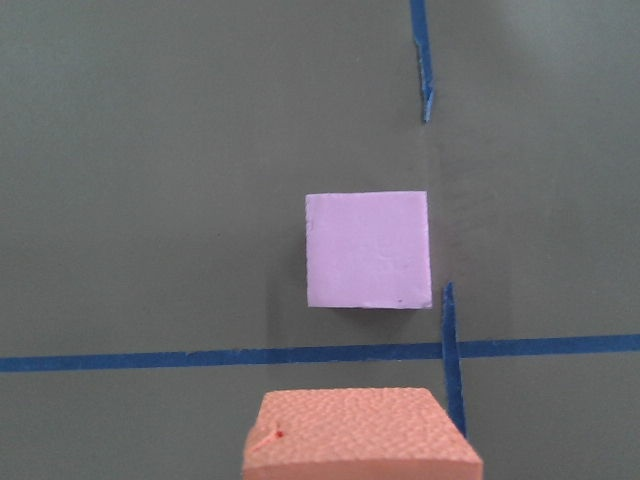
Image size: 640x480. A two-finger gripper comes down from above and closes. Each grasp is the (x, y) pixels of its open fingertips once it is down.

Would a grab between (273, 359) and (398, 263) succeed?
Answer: No

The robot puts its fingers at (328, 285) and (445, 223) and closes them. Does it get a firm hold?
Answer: No

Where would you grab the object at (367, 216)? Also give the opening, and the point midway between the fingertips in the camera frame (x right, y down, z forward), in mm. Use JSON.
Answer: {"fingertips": [[295, 255], [444, 253]], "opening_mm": 85, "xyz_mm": [28, 7, 266]}

